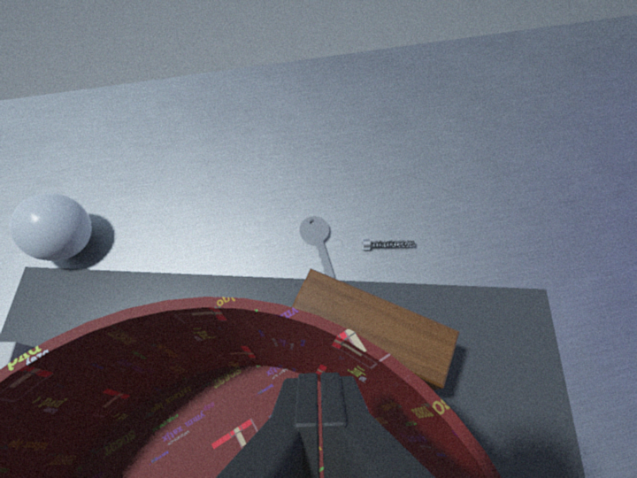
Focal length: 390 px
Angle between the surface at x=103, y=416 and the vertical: 5°
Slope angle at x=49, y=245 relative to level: 64°
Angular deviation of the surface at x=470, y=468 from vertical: 4°
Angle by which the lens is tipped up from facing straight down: 25°
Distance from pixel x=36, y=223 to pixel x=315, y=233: 17 cm
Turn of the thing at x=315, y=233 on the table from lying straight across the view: 83°
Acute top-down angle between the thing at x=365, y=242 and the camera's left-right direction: 1°
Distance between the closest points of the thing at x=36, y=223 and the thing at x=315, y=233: 14 cm
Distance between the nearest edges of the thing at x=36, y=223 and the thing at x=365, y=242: 18 cm
